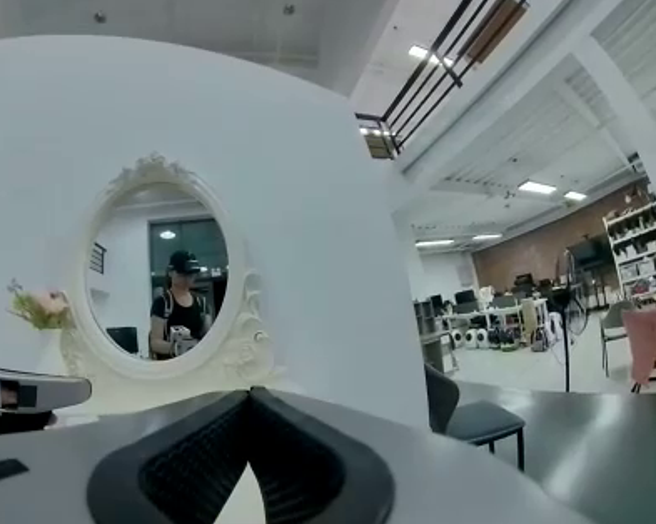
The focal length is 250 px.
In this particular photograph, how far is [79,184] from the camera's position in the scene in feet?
1.810

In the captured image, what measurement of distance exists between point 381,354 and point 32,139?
61.14 inches

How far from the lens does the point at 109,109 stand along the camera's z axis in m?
0.655

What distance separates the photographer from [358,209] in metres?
0.968

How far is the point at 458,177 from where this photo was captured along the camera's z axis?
11.359 ft

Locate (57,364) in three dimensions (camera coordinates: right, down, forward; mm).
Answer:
(-659, 271, 371)

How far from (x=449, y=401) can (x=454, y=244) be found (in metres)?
5.175

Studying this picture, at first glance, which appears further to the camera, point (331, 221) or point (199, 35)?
point (199, 35)

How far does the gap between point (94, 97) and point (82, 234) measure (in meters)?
0.658

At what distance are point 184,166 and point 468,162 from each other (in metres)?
3.244

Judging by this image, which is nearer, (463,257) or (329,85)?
(329,85)

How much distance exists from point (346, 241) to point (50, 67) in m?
1.657

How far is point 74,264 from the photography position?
0.496 metres

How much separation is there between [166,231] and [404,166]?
3110 millimetres

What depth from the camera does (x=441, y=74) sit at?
8.828ft

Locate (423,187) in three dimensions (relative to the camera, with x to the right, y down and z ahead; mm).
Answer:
(1234, -929, 3252)

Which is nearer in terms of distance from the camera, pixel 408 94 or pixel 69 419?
pixel 69 419

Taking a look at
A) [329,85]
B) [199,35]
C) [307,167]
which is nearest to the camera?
[307,167]

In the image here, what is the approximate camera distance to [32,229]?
45.0 cm

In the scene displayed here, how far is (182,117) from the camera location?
0.767 metres

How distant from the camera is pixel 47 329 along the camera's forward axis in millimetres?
376

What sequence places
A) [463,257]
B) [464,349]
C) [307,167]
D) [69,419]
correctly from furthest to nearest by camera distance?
[463,257], [464,349], [307,167], [69,419]

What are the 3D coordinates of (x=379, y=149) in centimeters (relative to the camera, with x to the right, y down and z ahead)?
(76.7, -154.6, 347.6)
